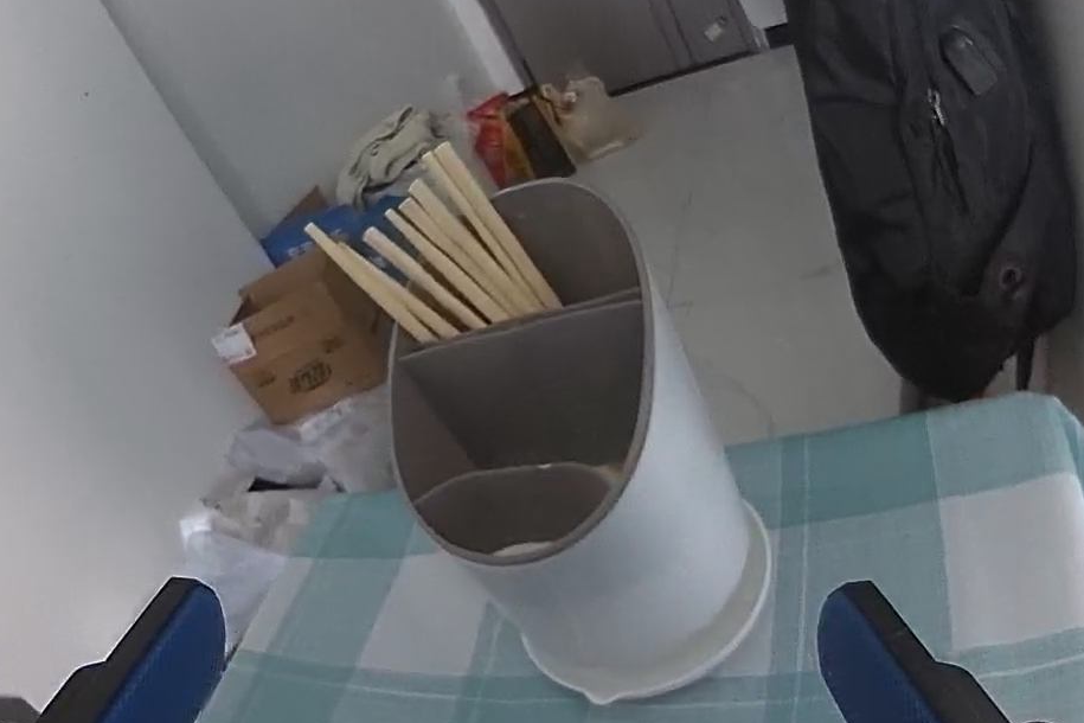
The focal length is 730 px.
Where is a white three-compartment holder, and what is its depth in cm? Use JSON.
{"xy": [623, 501], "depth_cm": 21.5}
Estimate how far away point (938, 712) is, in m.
0.069
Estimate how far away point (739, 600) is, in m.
0.267
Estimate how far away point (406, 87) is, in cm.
204.3
